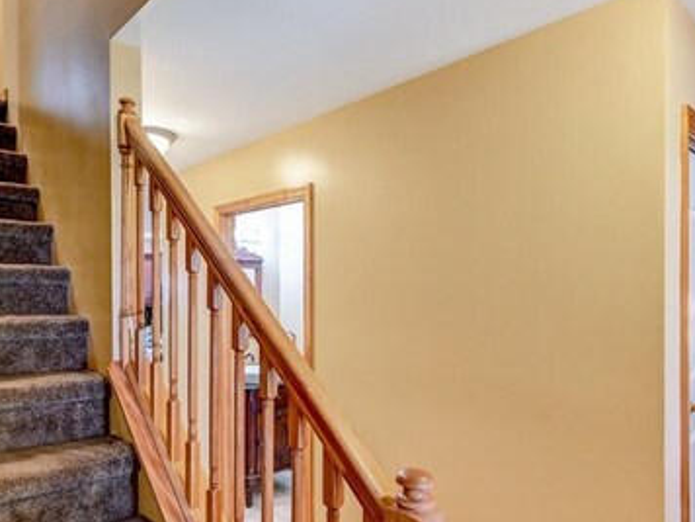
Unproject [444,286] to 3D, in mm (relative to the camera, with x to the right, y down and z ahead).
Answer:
(365, 108, 2254)

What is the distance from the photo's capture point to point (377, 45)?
2.07 m

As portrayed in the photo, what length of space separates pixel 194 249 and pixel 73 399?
2.03 feet

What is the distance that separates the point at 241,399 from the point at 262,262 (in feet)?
13.2

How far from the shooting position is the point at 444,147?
228cm

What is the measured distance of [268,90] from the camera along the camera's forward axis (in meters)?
2.45

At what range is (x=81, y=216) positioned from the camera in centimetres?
176

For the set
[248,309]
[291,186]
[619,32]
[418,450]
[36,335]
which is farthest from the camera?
[291,186]

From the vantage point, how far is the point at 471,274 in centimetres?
217

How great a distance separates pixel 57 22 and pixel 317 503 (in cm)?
256

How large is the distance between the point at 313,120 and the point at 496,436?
68.7 inches

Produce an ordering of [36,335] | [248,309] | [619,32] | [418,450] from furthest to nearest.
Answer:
[418,450] > [619,32] > [36,335] > [248,309]

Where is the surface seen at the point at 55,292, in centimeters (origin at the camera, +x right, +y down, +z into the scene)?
(-108, 11, 180)

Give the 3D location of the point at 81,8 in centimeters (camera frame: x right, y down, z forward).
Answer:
(-97, -91, 182)

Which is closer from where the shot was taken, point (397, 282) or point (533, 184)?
point (533, 184)

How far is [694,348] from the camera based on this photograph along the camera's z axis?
2114 millimetres

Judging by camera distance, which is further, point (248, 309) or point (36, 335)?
point (36, 335)

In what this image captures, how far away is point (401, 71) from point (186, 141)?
1453 millimetres

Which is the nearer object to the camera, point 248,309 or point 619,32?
point 248,309

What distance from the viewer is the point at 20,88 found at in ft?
7.73

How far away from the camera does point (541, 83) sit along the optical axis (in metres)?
2.02

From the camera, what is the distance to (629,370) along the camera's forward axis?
181 centimetres

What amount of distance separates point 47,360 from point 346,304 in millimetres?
1429
